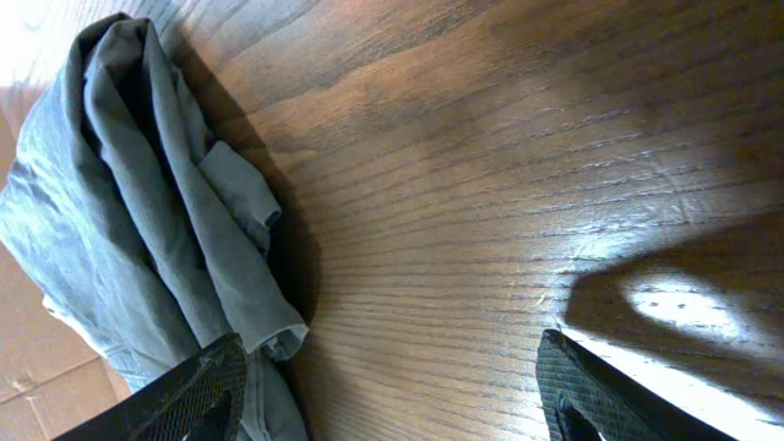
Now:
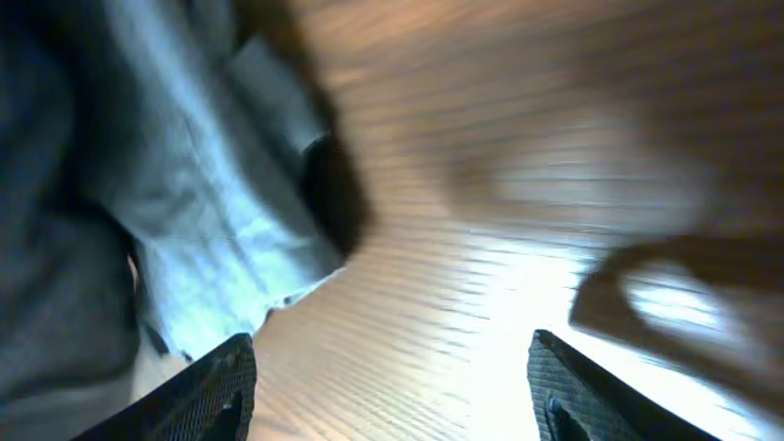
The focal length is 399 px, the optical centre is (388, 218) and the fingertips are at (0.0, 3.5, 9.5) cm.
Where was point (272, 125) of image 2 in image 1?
[238, 207]
